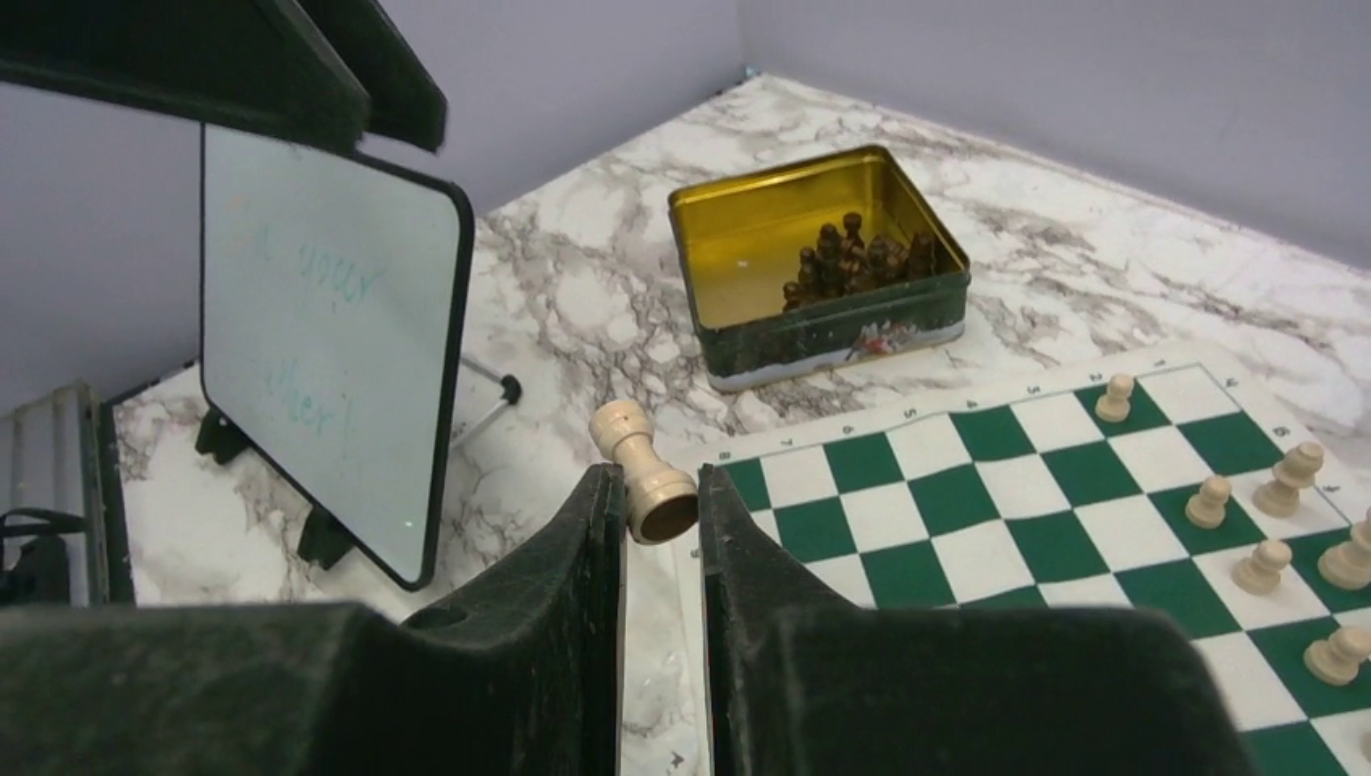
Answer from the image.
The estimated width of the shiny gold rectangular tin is 18.6 centimetres.
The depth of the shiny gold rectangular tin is 55.1 centimetres.
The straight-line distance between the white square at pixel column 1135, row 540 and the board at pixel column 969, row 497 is 7.7 centimetres.
